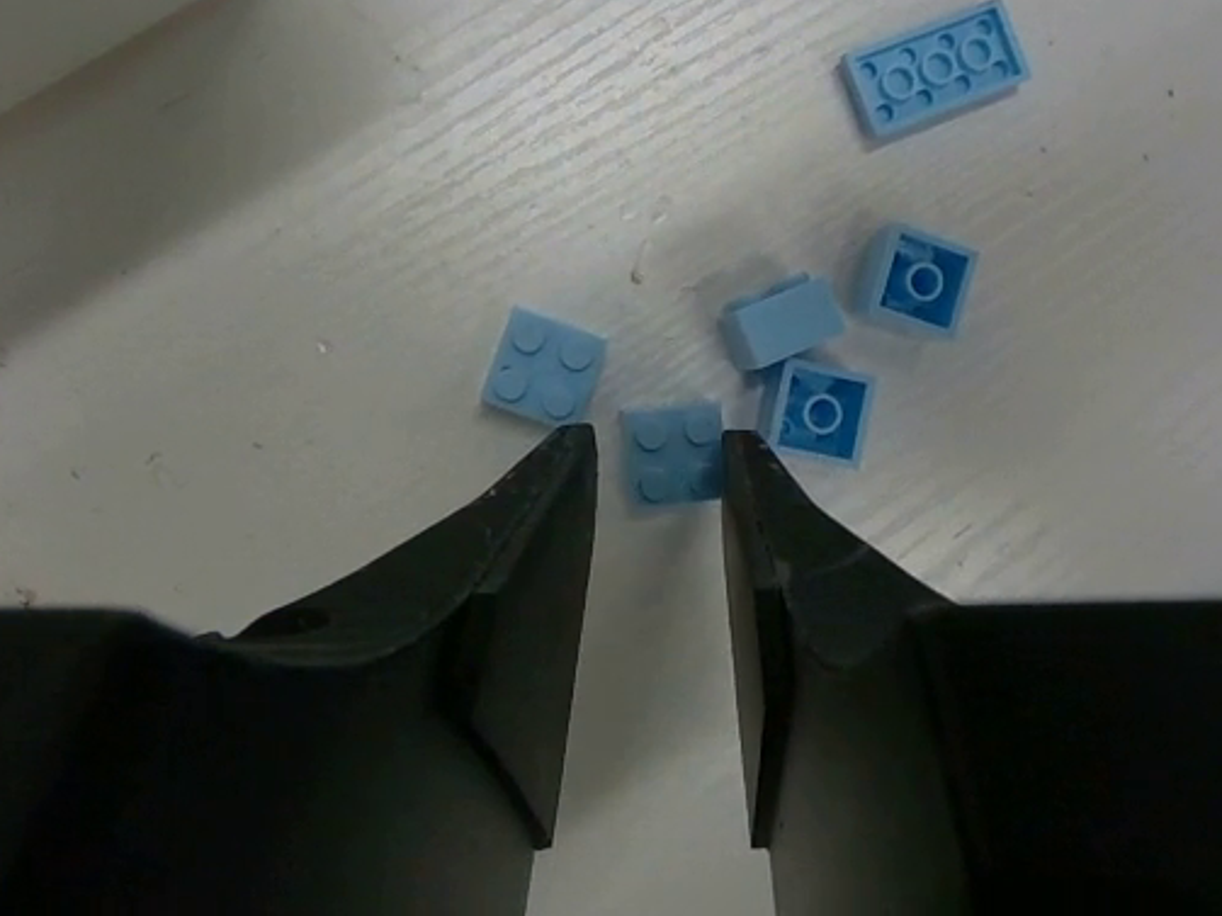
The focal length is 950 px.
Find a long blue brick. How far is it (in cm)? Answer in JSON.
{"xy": [934, 69], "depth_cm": 17.0}
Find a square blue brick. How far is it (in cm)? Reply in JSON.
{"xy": [671, 455], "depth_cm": 15.7}
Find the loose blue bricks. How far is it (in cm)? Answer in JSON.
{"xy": [815, 409], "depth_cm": 16.0}
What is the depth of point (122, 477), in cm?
14.8
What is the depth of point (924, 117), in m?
0.167
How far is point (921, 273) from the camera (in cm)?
16.3
